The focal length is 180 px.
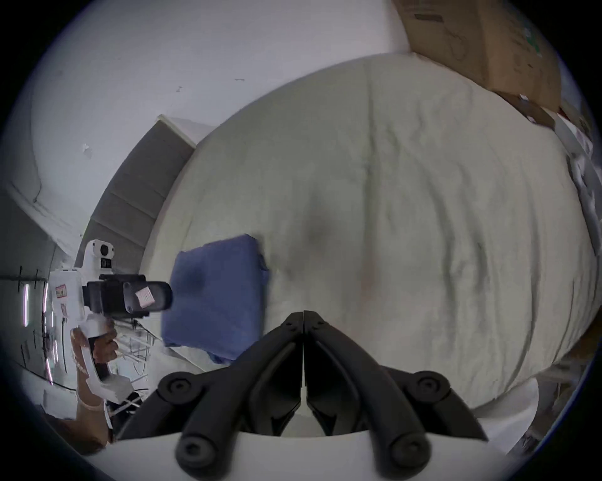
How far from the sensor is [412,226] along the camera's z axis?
7.15 inches

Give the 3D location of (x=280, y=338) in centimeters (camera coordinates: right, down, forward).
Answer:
(-0.9, 4.5, 7.3)

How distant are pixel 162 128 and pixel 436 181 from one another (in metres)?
1.393

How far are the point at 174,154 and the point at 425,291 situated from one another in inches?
52.29

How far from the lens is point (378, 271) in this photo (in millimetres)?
183

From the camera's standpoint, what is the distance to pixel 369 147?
0.844 feet

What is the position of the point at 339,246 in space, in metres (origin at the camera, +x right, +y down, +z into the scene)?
(0.047, 0.007, 0.217)

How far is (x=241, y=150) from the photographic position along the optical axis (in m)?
0.489

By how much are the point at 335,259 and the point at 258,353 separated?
0.537ft

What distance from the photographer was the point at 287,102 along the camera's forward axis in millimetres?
521

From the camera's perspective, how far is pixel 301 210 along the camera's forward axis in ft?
0.879

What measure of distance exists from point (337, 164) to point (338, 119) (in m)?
0.155

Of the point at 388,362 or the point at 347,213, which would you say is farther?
the point at 347,213

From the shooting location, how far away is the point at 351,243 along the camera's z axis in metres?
0.211

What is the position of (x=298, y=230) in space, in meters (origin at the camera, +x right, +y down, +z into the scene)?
(-0.004, -0.014, 0.256)

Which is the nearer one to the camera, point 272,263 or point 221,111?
point 272,263

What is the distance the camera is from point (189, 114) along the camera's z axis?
2.658 ft

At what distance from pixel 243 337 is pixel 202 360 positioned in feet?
0.512

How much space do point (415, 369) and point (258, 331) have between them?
18.5cm

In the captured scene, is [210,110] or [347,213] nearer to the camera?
[347,213]

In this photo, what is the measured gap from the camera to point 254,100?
800mm

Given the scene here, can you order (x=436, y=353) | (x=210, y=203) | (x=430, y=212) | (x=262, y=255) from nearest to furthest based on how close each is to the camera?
(x=436, y=353) < (x=430, y=212) < (x=262, y=255) < (x=210, y=203)

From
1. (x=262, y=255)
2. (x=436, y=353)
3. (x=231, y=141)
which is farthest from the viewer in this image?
(x=231, y=141)
